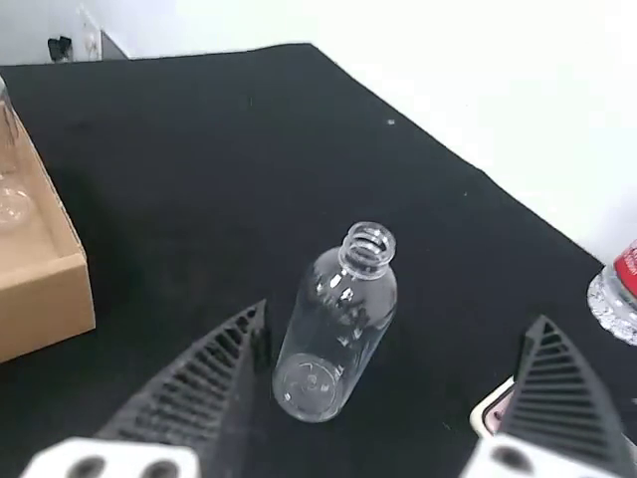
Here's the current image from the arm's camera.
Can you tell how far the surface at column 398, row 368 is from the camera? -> 27.2 cm
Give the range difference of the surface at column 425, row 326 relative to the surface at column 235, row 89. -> -14.3 cm
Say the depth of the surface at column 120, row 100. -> 39.0 cm
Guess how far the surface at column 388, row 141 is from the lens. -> 43.5 cm
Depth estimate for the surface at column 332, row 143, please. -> 41.2 cm
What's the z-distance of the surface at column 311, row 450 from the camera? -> 23.3 cm
